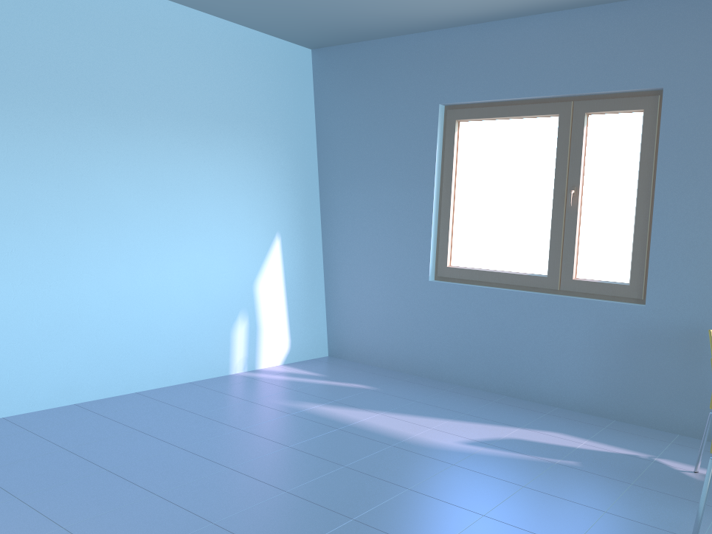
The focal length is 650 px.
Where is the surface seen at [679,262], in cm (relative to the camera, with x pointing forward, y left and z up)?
(374, -184, 2)

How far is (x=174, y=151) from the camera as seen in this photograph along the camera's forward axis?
4.24 m

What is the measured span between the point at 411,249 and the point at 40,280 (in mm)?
2493

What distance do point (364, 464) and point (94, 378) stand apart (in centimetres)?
176

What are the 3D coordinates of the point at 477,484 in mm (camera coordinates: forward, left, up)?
(2903, -534, -963)

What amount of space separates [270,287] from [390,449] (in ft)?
6.36

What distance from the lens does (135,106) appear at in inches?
158

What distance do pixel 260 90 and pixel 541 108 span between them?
6.68ft

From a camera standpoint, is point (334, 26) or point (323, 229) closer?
point (334, 26)

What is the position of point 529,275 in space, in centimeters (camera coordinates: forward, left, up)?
(434, -115, -6)

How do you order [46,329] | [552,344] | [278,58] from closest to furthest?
1. [46,329]
2. [552,344]
3. [278,58]

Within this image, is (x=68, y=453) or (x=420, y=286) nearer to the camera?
(x=68, y=453)

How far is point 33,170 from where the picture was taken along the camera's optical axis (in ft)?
11.5

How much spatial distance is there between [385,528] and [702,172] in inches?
104

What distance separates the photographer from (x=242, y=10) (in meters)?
4.40

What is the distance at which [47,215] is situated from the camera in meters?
3.55

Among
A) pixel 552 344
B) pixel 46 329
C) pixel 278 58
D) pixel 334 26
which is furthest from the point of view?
pixel 278 58

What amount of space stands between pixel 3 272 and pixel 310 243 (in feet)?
7.81

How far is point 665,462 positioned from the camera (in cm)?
332

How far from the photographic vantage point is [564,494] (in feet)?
9.35

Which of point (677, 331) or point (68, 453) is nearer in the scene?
point (68, 453)

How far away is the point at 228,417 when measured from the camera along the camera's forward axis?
3658mm

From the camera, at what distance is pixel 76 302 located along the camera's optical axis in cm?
370
